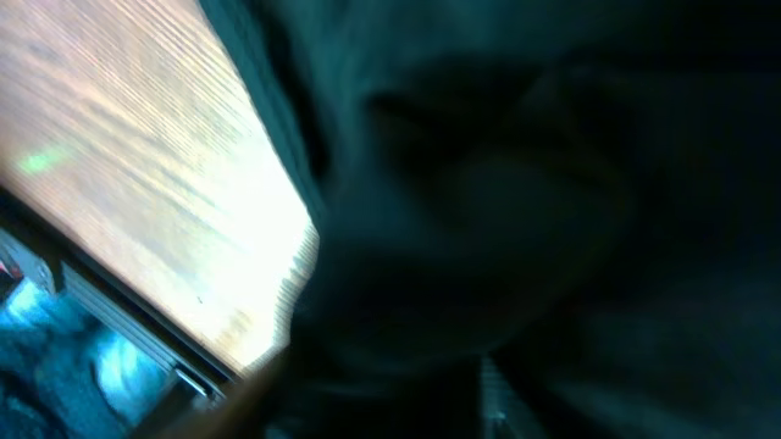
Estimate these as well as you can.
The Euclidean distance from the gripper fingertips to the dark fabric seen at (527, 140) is 7.9 cm.
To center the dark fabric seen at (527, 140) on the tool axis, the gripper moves 4.4 cm right and 4.2 cm up.
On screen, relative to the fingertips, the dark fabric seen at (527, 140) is higher.
